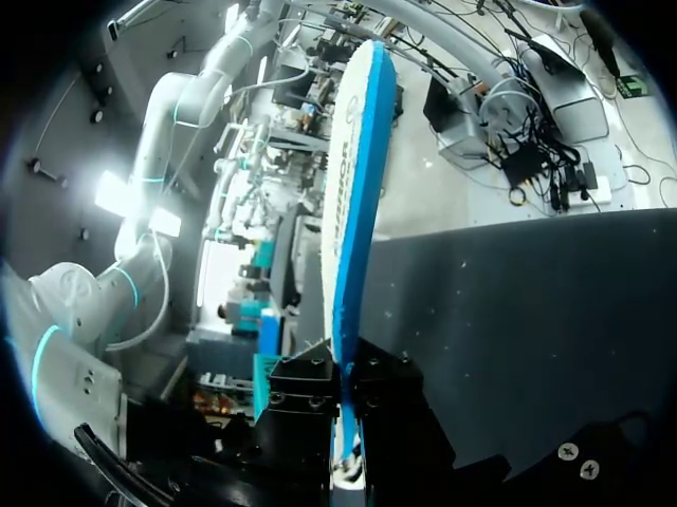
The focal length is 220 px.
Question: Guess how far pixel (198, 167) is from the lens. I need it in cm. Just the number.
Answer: 364.0

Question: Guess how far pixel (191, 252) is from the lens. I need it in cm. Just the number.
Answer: 394.9

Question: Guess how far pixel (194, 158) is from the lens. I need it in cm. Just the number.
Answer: 337.8

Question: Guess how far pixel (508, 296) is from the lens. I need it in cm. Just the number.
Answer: 15.2

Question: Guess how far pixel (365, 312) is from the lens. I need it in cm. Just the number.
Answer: 37.7

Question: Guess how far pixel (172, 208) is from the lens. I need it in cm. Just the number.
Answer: 317.8

